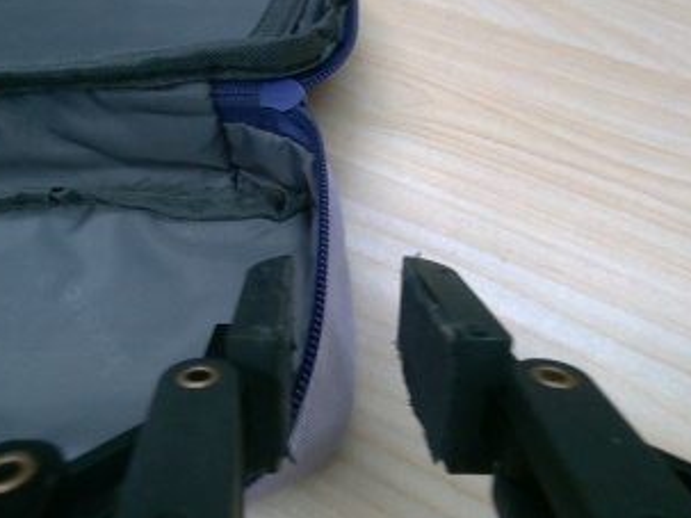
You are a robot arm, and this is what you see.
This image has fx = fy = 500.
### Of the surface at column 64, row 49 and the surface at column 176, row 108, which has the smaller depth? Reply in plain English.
Going with the surface at column 176, row 108.

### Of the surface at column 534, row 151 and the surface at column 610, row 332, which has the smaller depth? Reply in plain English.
Going with the surface at column 610, row 332.

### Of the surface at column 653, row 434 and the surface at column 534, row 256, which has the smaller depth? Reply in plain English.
Going with the surface at column 653, row 434.

